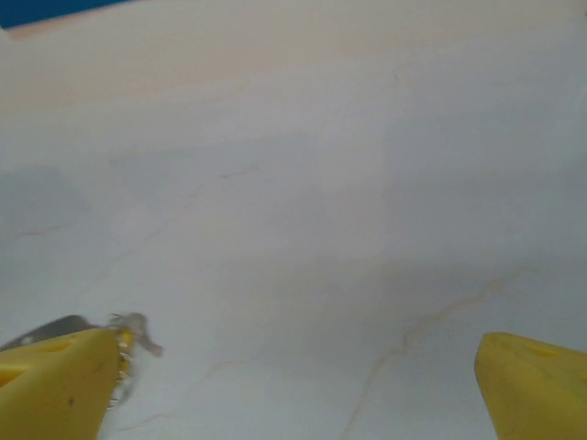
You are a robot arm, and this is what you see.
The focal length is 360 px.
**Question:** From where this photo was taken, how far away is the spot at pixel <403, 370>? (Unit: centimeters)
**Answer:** About 24.2 centimeters.

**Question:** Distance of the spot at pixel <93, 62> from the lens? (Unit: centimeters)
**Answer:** I'd say 56.0 centimeters.

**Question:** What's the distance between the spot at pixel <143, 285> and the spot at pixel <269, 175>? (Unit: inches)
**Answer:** The distance is about 6.6 inches.

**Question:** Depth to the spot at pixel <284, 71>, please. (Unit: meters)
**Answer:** It's roughly 0.530 meters from the lens.

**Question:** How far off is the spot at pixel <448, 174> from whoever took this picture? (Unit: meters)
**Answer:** Somewhere near 0.343 meters.

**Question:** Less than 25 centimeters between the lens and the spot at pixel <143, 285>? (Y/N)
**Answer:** N.

